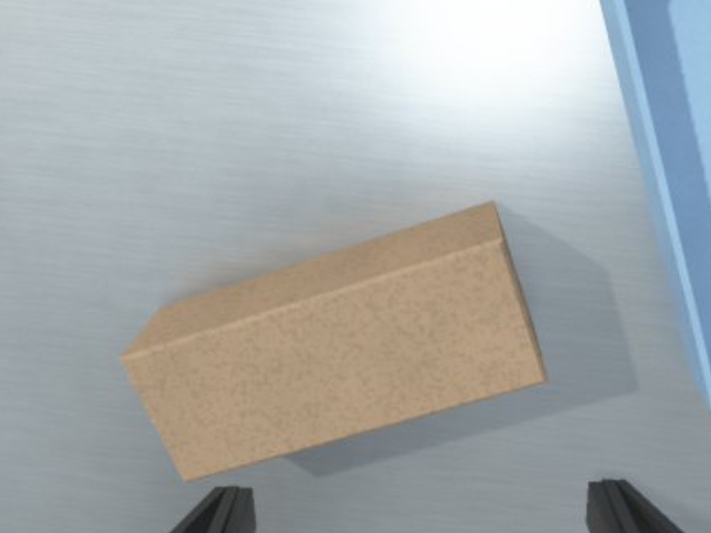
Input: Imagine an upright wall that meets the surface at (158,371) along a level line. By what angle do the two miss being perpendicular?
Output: 0 degrees
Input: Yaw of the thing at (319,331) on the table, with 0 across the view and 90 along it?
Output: 21 degrees
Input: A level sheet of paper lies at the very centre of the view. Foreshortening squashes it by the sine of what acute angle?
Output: 69 degrees
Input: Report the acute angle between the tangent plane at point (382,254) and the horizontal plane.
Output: 90 degrees
